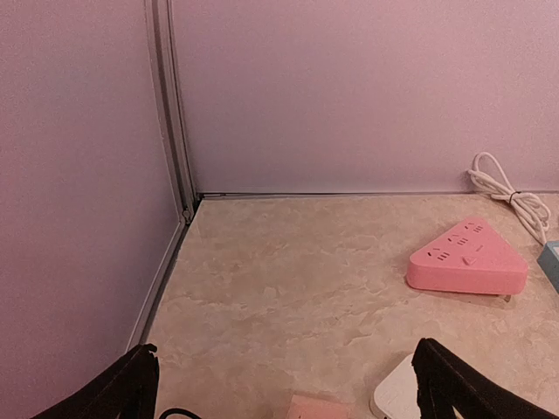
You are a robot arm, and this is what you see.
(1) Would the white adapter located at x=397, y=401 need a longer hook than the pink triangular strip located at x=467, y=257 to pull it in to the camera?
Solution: No.
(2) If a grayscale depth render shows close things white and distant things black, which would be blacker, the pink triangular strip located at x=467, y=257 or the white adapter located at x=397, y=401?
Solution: The pink triangular strip.
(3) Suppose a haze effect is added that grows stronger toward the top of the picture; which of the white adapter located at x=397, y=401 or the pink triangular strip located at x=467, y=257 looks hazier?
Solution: The pink triangular strip.
